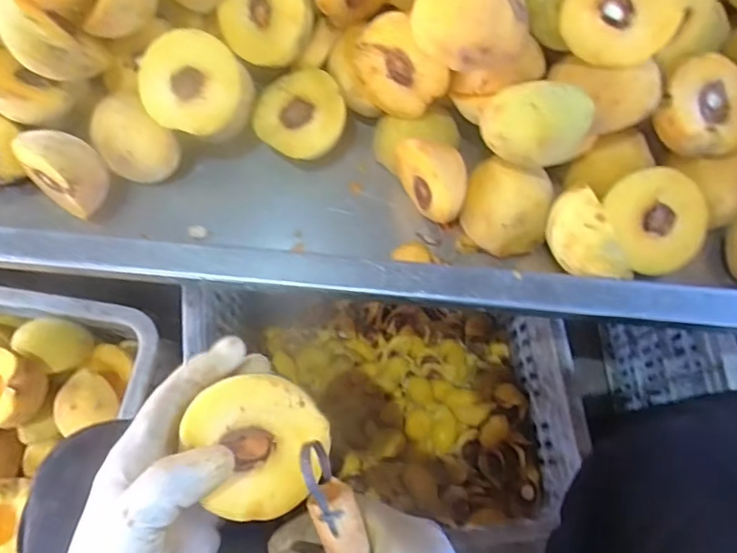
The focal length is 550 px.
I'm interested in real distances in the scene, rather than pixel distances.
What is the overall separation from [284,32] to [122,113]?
13.6 cm

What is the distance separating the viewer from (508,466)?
0.598 metres

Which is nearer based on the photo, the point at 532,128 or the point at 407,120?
the point at 532,128

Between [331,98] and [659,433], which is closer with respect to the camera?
[659,433]

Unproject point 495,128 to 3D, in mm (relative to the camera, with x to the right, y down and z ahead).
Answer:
(86, -100, 371)

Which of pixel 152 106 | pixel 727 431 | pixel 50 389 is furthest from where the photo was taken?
pixel 50 389

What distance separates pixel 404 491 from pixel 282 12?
456mm

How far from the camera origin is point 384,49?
403 millimetres

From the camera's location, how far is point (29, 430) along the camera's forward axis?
54.7 cm

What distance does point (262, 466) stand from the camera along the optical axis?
0.981 ft

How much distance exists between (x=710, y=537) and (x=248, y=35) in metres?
0.451

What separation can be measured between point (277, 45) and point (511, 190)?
0.212 m

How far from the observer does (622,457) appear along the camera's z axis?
37.6cm

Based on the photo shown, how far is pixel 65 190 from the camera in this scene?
0.400m

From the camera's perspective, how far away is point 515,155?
0.376 meters

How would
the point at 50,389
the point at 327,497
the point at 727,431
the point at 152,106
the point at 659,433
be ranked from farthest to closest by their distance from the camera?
the point at 50,389
the point at 152,106
the point at 659,433
the point at 727,431
the point at 327,497

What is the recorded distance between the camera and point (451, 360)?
629mm

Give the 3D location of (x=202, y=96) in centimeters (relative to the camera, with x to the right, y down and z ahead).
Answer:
(-12.1, -13.0, 39.7)

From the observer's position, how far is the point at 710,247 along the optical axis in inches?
17.16

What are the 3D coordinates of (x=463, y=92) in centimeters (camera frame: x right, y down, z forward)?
(7.1, -13.6, 40.6)

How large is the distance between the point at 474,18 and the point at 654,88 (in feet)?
0.461

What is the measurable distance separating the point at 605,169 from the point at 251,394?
32.1 centimetres

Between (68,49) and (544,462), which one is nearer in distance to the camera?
(68,49)
